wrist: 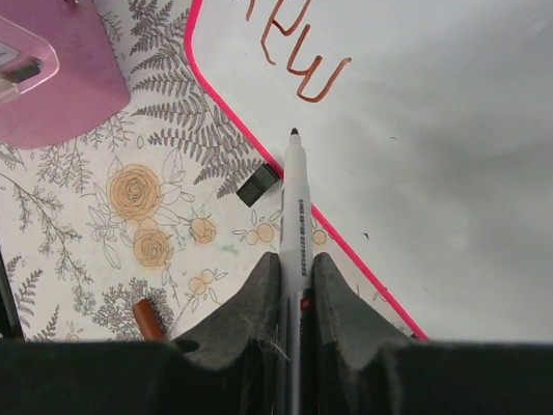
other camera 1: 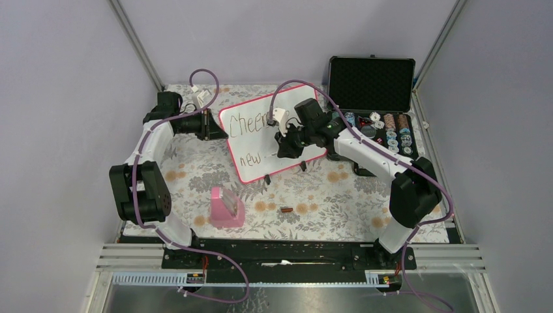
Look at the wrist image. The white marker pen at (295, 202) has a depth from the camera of 14.5 centimeters.
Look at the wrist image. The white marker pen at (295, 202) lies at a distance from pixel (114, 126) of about 22.5 centimeters.
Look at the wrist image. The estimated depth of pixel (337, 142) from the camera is 23.2 centimeters.
